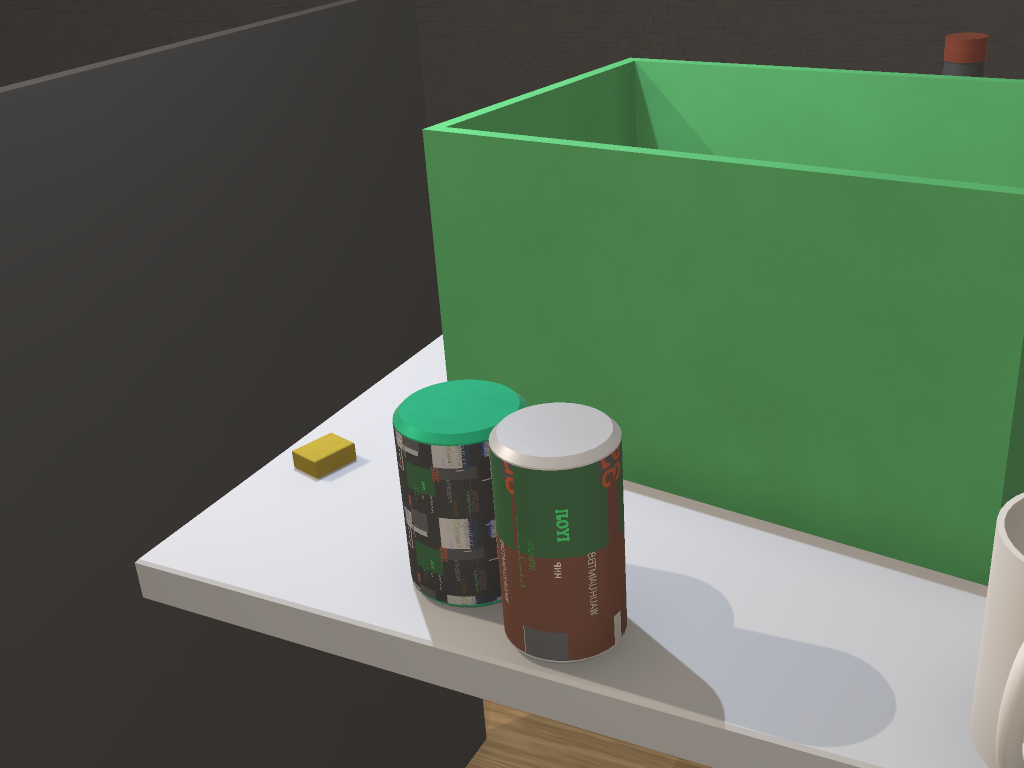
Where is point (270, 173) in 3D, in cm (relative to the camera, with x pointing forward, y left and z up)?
(117.4, 24.4, 21.3)

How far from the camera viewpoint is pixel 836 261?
24.25 inches

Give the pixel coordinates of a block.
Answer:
(324, 455)

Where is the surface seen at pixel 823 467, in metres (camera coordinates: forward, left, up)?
(0.670, -0.180, -0.048)

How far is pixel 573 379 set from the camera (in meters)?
0.759

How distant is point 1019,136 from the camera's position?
0.775 m

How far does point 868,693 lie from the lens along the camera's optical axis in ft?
1.854

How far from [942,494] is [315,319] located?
2.618 ft

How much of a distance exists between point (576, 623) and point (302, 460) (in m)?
0.285

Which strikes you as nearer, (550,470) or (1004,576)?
(1004,576)

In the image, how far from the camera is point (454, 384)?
0.657 metres

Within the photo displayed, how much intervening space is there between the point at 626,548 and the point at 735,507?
0.078 metres

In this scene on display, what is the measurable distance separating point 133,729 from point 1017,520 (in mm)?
880

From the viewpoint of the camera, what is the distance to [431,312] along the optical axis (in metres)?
1.497

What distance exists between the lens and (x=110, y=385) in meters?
1.023

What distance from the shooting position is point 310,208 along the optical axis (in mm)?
1241

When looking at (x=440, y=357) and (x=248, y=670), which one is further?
(x=248, y=670)

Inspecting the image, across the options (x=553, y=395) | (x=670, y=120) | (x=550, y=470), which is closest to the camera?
(x=550, y=470)
